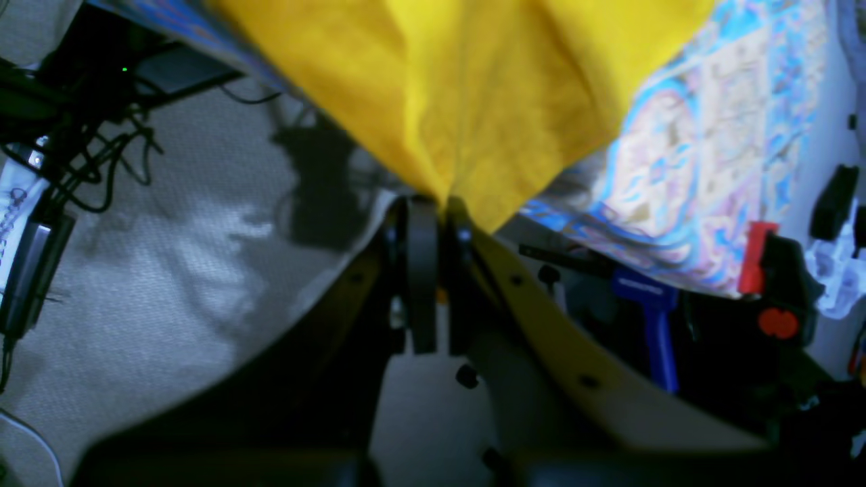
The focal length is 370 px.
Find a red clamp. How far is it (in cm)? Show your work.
Position in the image: (754, 258)
Endpoints: (751, 293), (764, 222)
Size in pixels = sqrt((764 - 751)**2 + (293 - 222)**2) = 72 px
True size ~ 5.5 cm
Distance = focal length * true size / size in pixels = 370 * 5.5 / 72 = 28.3 cm
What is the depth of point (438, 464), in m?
1.12
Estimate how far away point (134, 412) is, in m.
0.70
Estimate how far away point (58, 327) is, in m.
0.62
